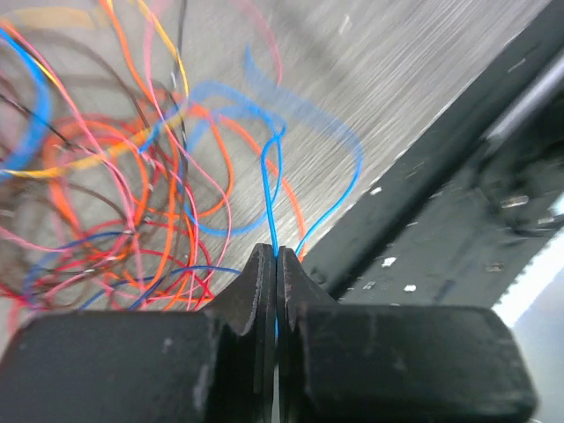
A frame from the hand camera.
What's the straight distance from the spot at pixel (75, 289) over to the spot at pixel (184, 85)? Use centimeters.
14 cm
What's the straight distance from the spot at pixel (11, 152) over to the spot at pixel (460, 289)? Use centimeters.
32 cm
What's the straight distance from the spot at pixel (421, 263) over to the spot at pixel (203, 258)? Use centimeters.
16 cm
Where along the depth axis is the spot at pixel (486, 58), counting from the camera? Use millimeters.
269 mm
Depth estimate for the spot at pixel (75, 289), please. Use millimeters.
209 mm
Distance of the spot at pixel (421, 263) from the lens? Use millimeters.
264 mm
